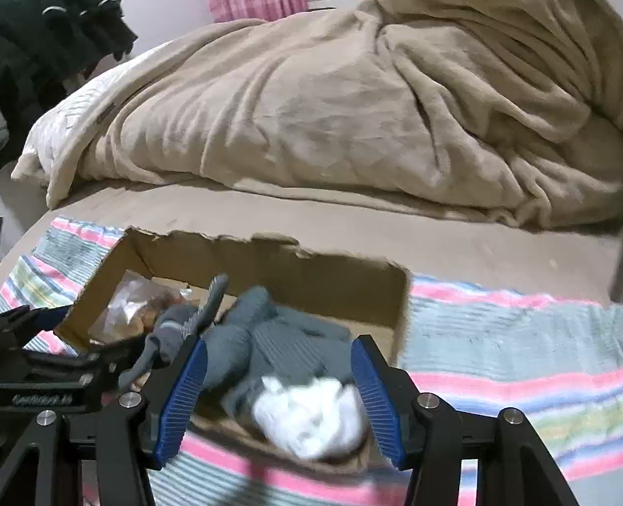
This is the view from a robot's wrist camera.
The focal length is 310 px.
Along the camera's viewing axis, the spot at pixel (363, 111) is 0.325 meters out.
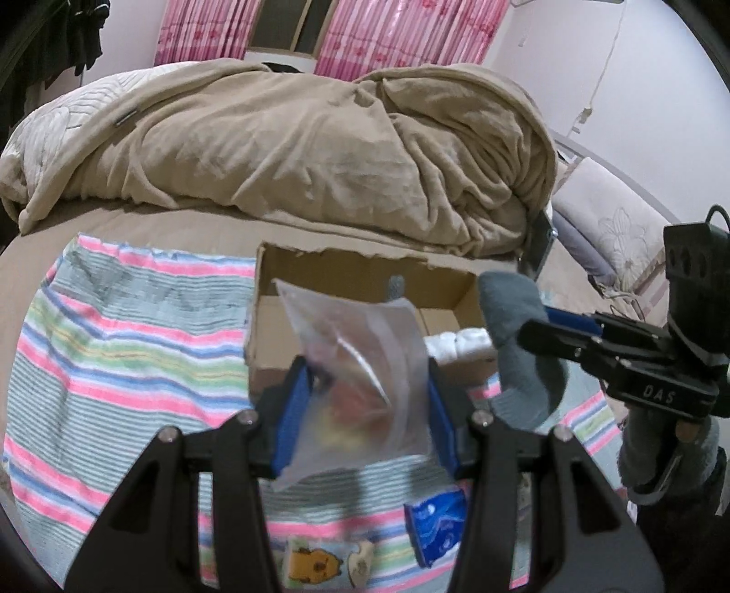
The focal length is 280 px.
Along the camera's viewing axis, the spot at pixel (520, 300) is 0.158 meters out.
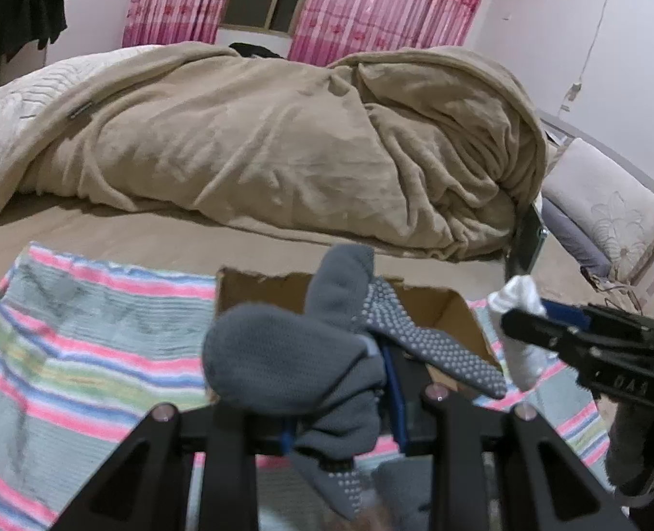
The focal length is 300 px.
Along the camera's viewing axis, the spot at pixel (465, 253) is 0.567 meters out.
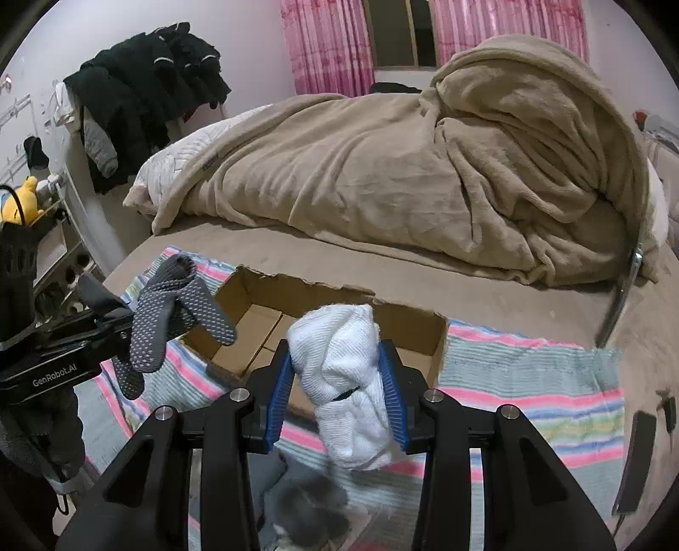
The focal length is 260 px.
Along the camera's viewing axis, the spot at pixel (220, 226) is 0.596 meters out.
